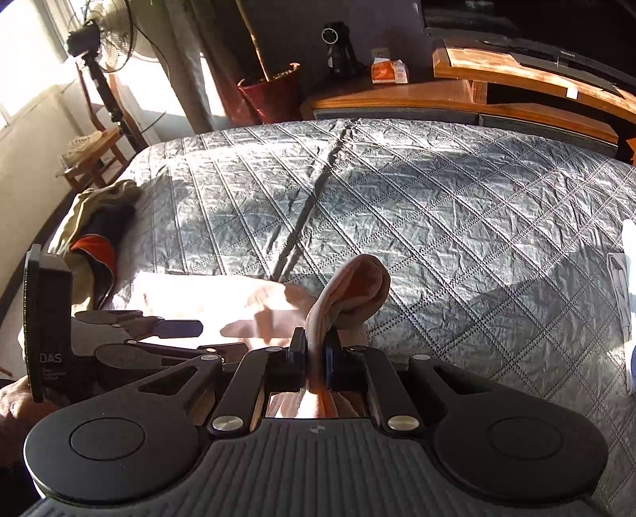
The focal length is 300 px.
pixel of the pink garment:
(350, 294)
